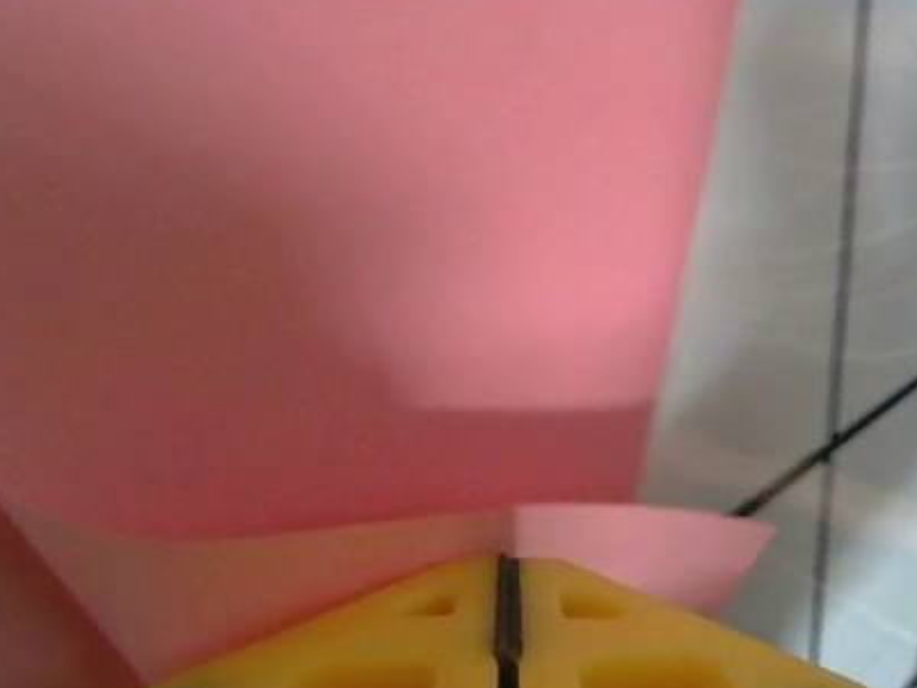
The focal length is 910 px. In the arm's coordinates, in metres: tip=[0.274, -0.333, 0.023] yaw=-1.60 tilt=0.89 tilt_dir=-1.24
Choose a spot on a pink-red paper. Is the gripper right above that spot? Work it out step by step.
Pink-red paper: pixel (325, 46)
Where the gripper would land: (421, 558)
Gap right in the image ≈ -0.012 m
Gap up in the image ≈ 0.056 m
Image right, in the arm's axes = (cos(yaw), sin(yaw)) = (cos(-1.60), sin(-1.60)) = (-0.029, -1.000)
Image up, in the arm's axes = (-sin(yaw), cos(yaw)) = (1.000, -0.029)
Move = gap right × image right + gap up × image up = -0.012 × (-0.029, -1.000) + 0.056 × (1.000, -0.029) = (0.056, 0.010) m
Target = tip + move = (0.274, -0.333) + (0.056, 0.010) = (0.330, -0.323) m
Length of the move = √(0.056² + 0.010²) = 0.057 m
Lined up (within 0.02 m)? 0.057 ≥ 0.02, so no
